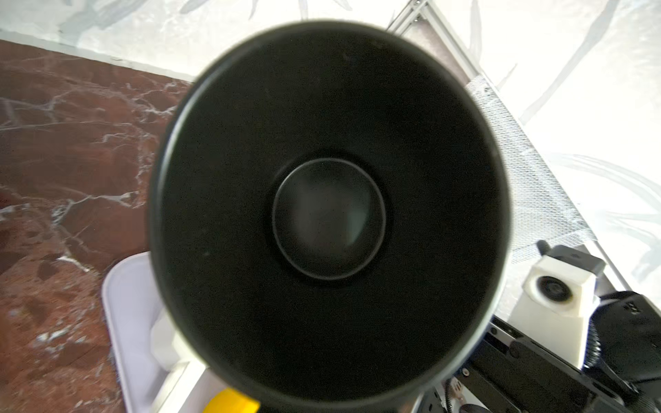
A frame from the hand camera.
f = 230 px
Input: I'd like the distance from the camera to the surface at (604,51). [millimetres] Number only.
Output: 427
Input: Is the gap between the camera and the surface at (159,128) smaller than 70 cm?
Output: yep
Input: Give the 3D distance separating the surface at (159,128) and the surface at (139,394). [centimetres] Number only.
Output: 32.7
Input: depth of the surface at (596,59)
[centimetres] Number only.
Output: 43.5
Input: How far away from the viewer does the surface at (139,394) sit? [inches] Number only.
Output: 8.9
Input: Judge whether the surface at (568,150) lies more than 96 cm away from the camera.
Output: nope
